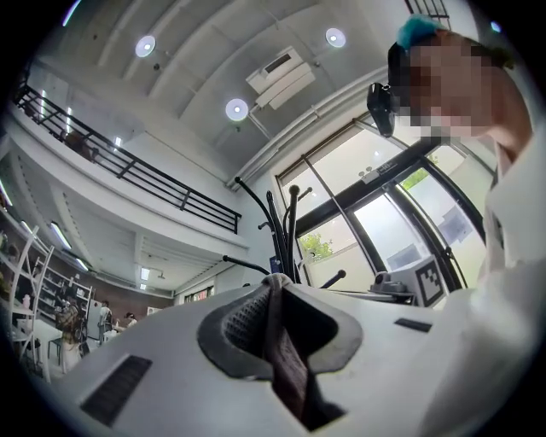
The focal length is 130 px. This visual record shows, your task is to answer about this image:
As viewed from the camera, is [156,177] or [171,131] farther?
[171,131]

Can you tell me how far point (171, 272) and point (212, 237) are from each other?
96.20 inches

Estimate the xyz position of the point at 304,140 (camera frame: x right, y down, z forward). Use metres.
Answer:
(0.754, -1.986, 2.917)

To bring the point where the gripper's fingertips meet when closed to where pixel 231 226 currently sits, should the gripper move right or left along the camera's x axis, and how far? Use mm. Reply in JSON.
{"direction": "left", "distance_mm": 1007}

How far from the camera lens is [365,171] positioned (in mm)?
1782

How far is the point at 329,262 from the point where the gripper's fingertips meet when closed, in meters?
1.989

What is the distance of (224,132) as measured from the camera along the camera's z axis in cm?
338.0

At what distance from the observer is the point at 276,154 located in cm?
322.1

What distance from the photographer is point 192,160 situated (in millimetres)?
2977

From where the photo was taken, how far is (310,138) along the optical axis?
285.0 centimetres

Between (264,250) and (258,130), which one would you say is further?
(258,130)

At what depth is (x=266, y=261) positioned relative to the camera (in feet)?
6.962

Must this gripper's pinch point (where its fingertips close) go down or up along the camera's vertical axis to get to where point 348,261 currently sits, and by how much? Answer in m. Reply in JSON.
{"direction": "down", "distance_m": 0.556}

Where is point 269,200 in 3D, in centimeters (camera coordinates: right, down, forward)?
(-2.0, -7.3, 49.9)

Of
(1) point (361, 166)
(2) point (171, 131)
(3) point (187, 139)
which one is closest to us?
(1) point (361, 166)

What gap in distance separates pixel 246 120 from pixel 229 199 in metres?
2.353

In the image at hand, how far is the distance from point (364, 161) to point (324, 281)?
2.272 metres

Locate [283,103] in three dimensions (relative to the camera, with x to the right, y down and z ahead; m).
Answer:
(0.247, -3.033, 2.714)

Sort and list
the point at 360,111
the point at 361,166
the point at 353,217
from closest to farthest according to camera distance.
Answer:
the point at 353,217
the point at 361,166
the point at 360,111

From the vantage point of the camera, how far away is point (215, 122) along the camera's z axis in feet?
10.266

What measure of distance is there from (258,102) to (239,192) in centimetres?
255.6

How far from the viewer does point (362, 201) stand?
1.778 metres

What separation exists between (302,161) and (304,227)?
6.179 ft

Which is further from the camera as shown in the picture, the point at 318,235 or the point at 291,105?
the point at 291,105

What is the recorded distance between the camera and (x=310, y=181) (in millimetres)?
2746

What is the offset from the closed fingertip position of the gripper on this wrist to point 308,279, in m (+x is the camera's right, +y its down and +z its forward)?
(0.513, 0.875, 1.717)

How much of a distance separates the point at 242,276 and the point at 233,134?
3.899 metres
